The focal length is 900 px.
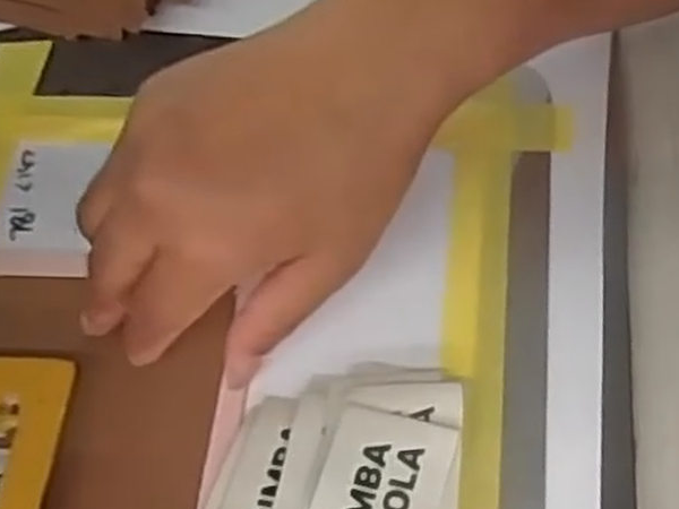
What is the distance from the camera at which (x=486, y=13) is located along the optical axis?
28.9 centimetres

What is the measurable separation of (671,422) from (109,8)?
0.978 ft

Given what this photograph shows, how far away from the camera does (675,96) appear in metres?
0.386

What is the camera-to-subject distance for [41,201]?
1.336ft

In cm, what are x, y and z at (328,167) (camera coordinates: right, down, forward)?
(-0.1, -2.7, 29.0)

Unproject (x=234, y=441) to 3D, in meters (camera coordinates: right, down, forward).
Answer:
(-0.034, 0.067, 0.336)

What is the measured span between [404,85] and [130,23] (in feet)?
0.609

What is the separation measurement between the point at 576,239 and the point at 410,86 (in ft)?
0.336

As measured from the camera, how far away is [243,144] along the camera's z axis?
0.928 ft

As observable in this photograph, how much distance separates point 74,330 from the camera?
0.377 meters

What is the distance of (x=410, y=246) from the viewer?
36.3 centimetres

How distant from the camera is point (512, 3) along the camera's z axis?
29.1cm

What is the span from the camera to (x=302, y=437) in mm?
326

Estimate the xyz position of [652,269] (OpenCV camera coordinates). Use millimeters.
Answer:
(129, 6, 351)

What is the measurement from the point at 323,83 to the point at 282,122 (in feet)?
0.059

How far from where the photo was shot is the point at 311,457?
0.320 m
